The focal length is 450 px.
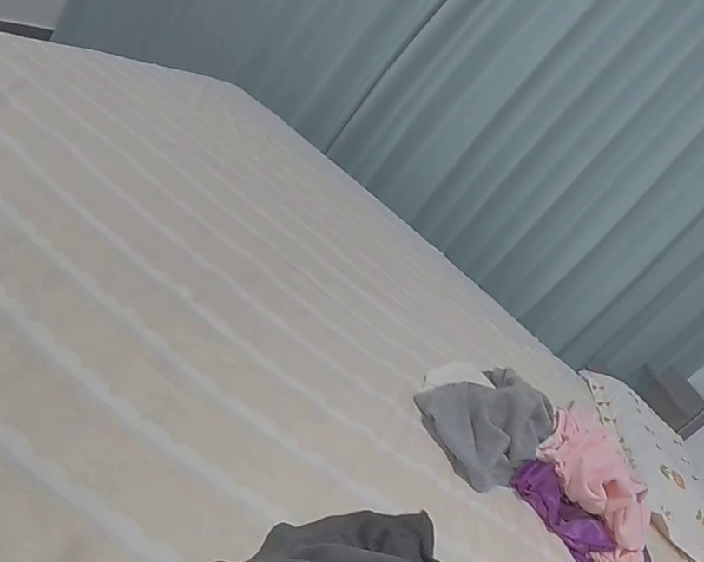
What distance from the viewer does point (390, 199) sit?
173.7 cm

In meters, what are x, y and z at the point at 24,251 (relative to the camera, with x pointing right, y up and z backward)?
(-0.280, 0.037, -0.353)

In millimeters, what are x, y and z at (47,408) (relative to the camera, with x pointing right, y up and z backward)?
(-201, -73, -259)

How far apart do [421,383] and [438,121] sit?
1.276 metres

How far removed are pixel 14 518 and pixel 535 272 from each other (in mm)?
1690

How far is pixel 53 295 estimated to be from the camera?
338 millimetres

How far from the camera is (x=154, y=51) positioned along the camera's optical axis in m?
1.889

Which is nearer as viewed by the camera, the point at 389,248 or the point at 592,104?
the point at 389,248

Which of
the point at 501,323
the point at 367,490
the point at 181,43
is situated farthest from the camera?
the point at 181,43

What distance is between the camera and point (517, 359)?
100.2 centimetres

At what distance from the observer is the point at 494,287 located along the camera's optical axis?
1689 millimetres

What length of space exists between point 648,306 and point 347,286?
1406 millimetres

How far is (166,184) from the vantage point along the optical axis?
0.611 meters

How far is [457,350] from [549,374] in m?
0.489

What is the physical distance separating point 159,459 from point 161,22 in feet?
6.998

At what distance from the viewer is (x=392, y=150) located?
1.697 meters

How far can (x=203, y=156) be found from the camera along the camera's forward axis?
777 mm

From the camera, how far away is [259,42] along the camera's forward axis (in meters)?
1.754

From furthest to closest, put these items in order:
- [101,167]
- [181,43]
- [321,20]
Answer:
[181,43], [321,20], [101,167]

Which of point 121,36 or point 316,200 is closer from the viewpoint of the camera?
point 316,200

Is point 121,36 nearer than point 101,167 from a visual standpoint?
No

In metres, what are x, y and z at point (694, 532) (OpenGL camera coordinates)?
(0.755, -0.524, -0.707)

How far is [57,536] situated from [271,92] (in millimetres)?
1818
